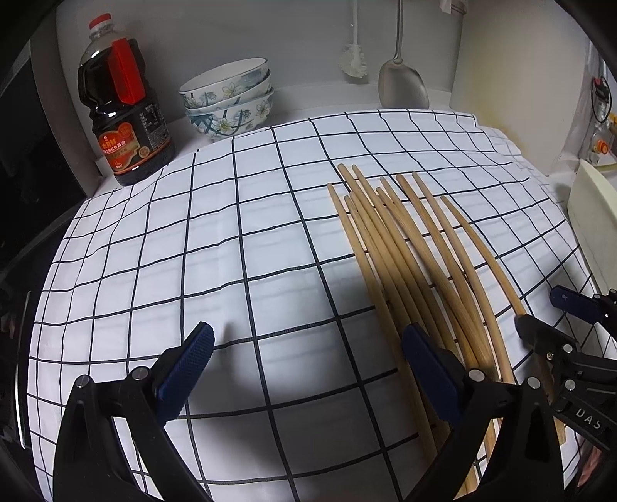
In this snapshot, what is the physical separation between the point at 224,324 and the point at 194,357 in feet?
0.144

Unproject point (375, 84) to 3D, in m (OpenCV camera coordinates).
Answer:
(0.121, -0.311, 0.327)

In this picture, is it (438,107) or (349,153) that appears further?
(438,107)

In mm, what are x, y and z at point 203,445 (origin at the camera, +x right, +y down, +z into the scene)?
(-55, 97, 85)

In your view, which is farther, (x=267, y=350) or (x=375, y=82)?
(x=375, y=82)

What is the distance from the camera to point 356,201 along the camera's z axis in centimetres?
18.4

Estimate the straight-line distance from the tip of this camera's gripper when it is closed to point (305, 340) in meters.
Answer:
0.013

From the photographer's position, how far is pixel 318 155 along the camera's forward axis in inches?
8.95

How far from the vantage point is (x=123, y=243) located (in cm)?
17.4

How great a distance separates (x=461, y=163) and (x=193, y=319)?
12.26 inches

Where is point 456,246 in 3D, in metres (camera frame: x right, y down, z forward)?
(0.110, -0.008, 0.151)

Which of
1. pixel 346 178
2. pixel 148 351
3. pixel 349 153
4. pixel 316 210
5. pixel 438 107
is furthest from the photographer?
pixel 438 107

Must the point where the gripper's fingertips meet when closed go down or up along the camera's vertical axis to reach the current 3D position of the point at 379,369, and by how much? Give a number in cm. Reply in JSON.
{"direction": "down", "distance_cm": 2.3}

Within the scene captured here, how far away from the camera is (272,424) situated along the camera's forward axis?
9.4 centimetres

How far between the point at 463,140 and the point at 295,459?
15.50 inches

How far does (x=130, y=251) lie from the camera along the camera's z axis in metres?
0.168

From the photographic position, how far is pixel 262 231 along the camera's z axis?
0.559 feet

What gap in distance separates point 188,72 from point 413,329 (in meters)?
0.417

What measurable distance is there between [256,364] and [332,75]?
16.48 inches

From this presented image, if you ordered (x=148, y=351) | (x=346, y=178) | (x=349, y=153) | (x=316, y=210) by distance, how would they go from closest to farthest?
(x=148, y=351)
(x=316, y=210)
(x=346, y=178)
(x=349, y=153)

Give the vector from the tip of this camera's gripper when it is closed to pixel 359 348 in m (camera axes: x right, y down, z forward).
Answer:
(0.028, 0.014, -0.013)

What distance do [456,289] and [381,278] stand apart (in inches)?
2.10

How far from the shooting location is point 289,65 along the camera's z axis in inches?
11.11

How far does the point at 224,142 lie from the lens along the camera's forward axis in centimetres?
23.6

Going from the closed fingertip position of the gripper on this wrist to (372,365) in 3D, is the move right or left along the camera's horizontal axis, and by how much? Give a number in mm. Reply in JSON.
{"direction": "right", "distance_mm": 34}

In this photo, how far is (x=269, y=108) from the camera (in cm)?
25.4

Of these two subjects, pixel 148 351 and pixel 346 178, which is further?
pixel 346 178
